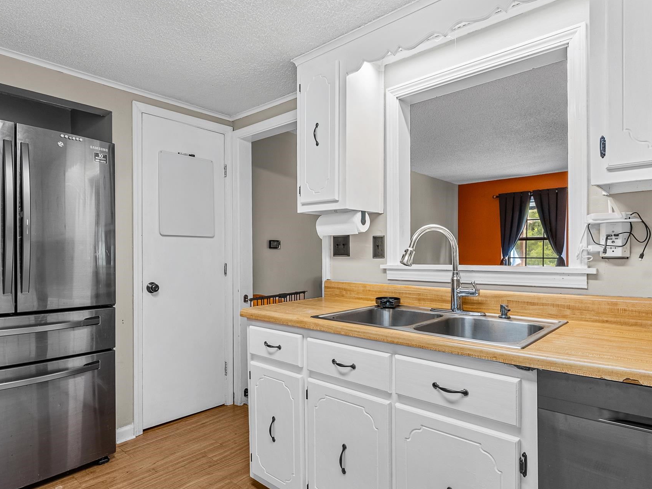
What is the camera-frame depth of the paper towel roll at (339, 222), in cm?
223.4
